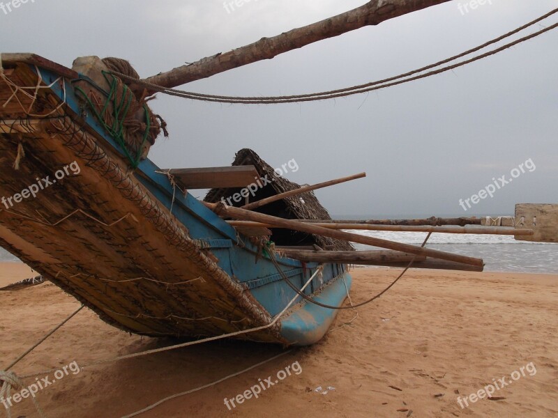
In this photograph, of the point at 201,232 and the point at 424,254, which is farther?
the point at 424,254

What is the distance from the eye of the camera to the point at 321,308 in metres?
5.10

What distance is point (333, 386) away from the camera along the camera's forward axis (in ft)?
12.1

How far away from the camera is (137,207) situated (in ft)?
7.55

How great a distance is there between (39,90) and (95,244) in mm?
1286

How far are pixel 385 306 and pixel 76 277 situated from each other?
5.67 m

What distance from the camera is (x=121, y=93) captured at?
2.08 m

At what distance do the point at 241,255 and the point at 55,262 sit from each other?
1.53 metres

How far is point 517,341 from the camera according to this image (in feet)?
16.8

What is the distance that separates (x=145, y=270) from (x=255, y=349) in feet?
7.42

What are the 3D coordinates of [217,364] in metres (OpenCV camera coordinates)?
(-0.69, 1.73, 4.21)

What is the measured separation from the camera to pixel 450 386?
3.74 meters

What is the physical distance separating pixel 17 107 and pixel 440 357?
4814 millimetres

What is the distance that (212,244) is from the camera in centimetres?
297

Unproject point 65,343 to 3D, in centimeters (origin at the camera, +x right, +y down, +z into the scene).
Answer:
(-287, 181, 508)

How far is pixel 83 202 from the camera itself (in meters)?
2.27

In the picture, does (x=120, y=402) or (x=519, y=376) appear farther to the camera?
(x=519, y=376)

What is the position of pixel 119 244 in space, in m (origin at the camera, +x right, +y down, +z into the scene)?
(-1.10, 0.24, 2.62)

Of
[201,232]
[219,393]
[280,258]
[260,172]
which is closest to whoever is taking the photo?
[201,232]

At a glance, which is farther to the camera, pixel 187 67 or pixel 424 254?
pixel 424 254

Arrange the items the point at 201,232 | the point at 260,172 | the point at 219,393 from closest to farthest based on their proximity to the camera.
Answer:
the point at 201,232, the point at 219,393, the point at 260,172

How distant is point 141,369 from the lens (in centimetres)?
410

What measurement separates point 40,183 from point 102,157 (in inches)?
19.6
